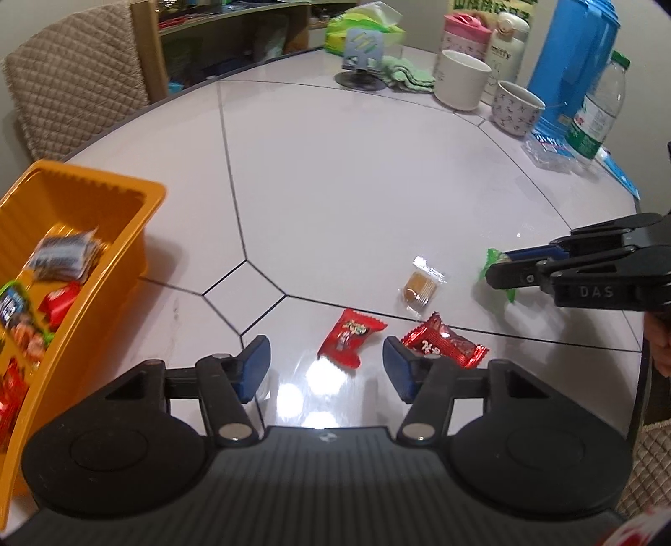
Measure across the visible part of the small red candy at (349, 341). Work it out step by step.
Real span ≈ 3.9 cm
Endpoints: (334, 364), (367, 315)
Span in the image = sqrt((367 - 334)^2 + (364 - 315)^2) = 59 px
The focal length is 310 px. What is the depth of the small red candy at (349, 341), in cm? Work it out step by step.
Depth = focal length * real span / span in the image = 310 * 3.9 / 59 = 20.5 cm
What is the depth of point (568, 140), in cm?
37.0
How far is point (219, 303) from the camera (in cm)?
21.8
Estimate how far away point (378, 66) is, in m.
0.409
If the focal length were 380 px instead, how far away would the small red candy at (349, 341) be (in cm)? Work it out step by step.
Depth = focal length * real span / span in the image = 380 * 3.9 / 59 = 25.1 cm
